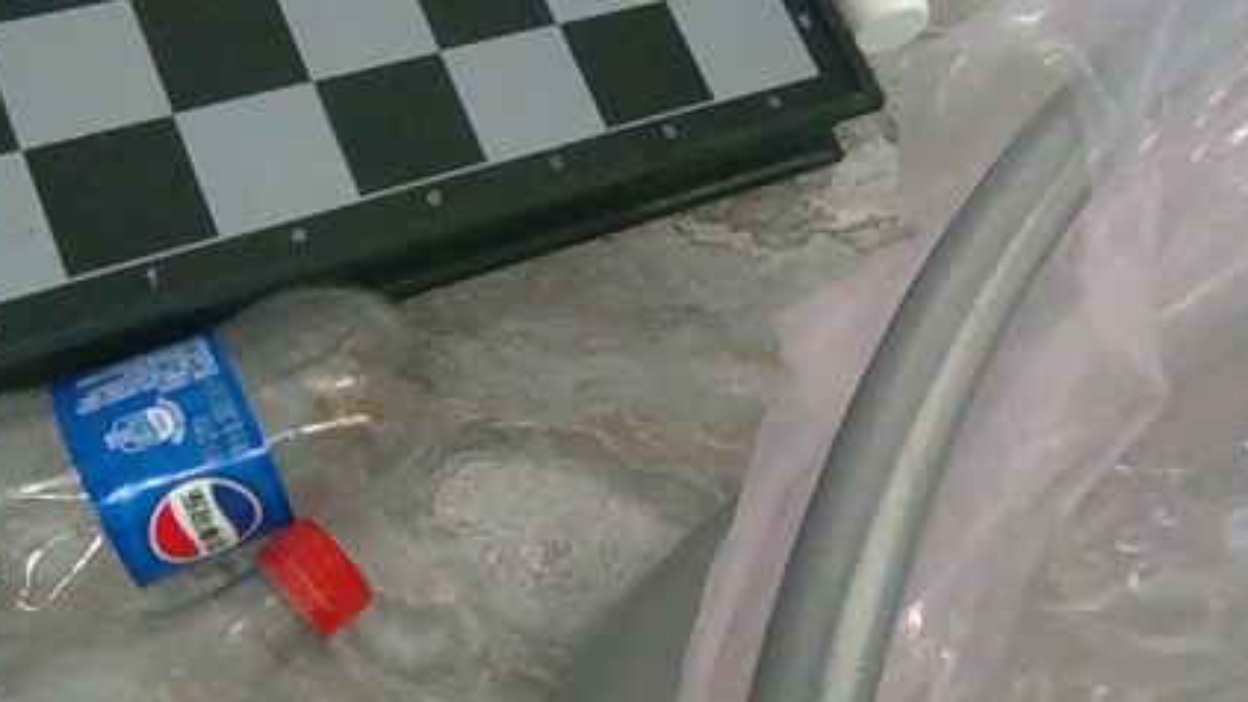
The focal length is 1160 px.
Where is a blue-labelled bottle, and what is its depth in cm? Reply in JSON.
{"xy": [81, 499], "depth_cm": 27.4}
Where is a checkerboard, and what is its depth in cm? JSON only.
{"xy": [146, 48], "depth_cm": 32.9}
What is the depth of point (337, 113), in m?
0.34
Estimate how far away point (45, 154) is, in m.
0.31
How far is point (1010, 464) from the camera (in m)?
0.11
